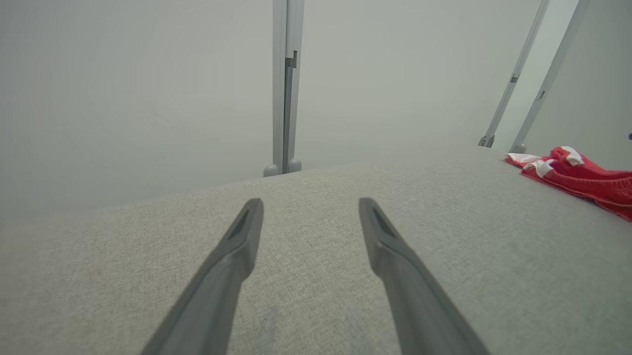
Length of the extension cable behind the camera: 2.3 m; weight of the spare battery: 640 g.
1. does pixel (x=274, y=242) sit further than 30 centimetres away from the lens
Reply YES or NO.
NO
2. Say which is more distant from the camera: pixel (x=510, y=222) or the grey post at (x=284, y=88). Tell me briefly.
The more distant is the grey post at (x=284, y=88).
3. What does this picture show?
Two dark gripper fingers reach over a speckled, light grey surface with a red and white cloth at the right, in front of pale panels and metal posts.
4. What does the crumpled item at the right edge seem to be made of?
Fabric
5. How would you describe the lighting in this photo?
The lighting is soft, even and rather dim, with no harsh shadows.
6. Estimate the camera's range to the garment at (x=582, y=178). No need to be exact. Tell me briefly.
31 centimetres from the camera.
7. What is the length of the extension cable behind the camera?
The extension cable is 2.3 m long.
